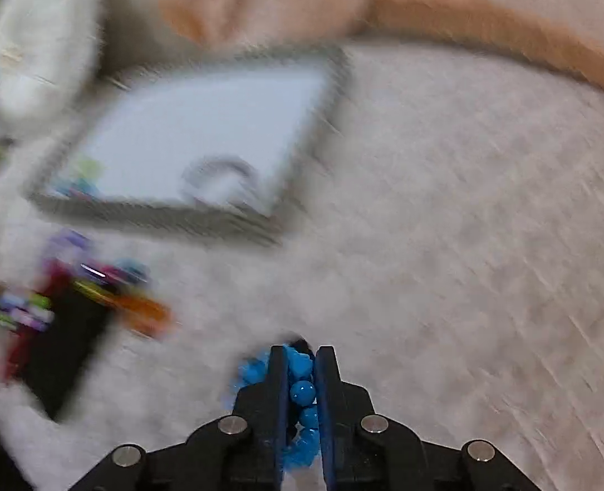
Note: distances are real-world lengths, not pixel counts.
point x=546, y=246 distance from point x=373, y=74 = 245 mm.
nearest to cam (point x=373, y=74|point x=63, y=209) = Point x=63, y=209.
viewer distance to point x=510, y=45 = 302 mm.
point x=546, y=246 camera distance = 183 mm.
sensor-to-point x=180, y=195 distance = 270 mm.
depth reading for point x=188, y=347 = 192 mm.
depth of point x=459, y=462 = 62 mm.
